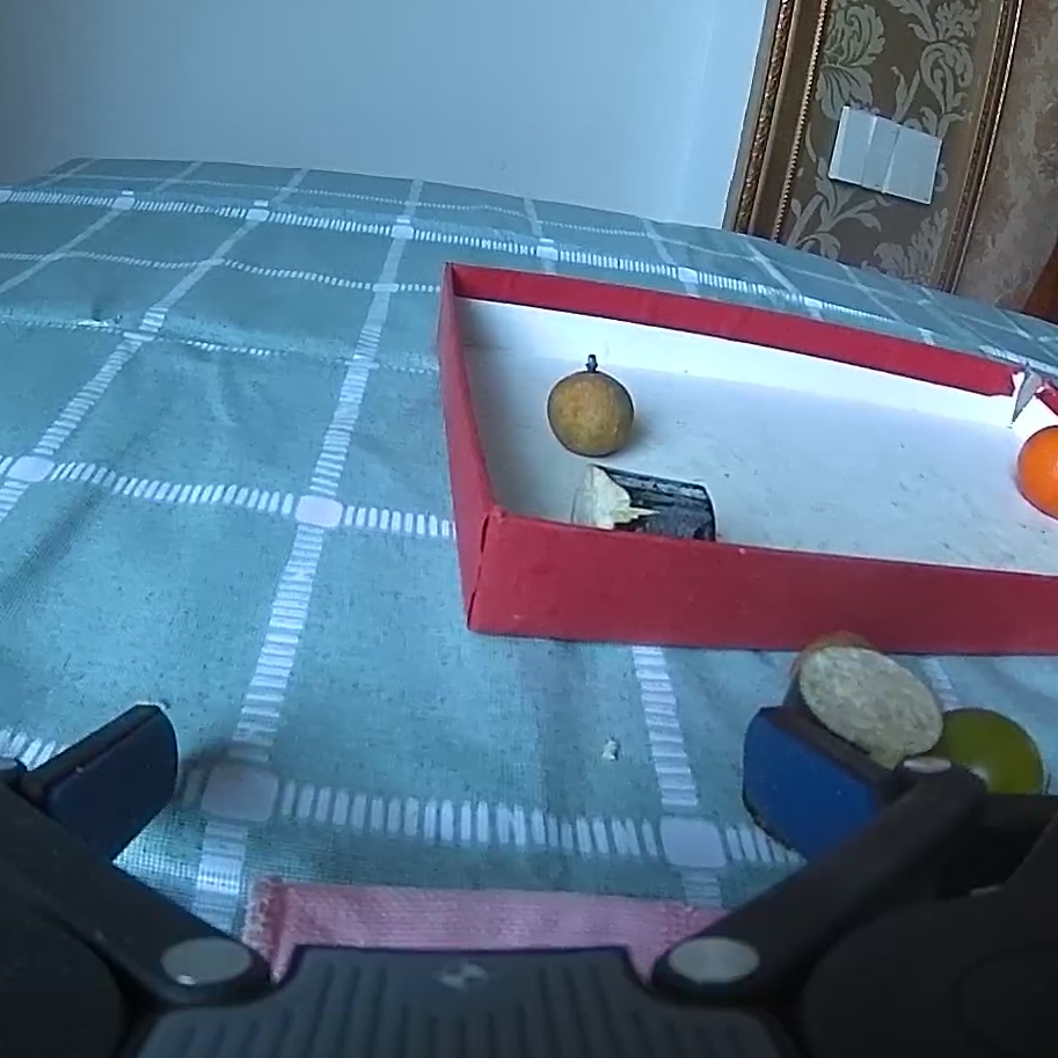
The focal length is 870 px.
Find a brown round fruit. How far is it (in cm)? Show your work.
Position in the image: (592, 409)
Endpoints: (559, 381), (622, 444)
Apparent span = √((622 - 559)² + (444 - 381)²) = 89 px
Physical span ≈ 2.9 cm
Depth = focal length · physical span / apparent span = 870 · 2.9 / 89 = 28.3 cm
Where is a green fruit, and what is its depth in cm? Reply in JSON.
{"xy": [979, 739], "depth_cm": 15.2}
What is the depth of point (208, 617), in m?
0.199
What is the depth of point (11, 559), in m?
0.203
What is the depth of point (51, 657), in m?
0.177
